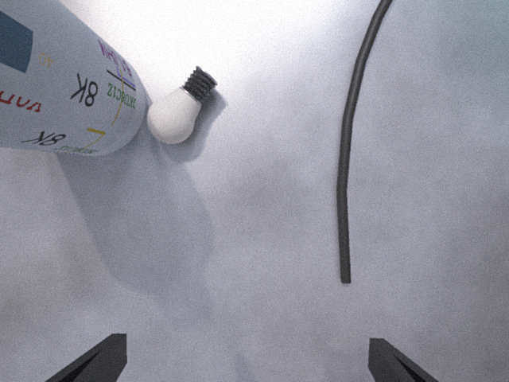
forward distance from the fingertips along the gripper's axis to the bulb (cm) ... 8
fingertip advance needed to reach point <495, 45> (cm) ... 10
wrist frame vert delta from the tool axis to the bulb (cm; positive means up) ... 9
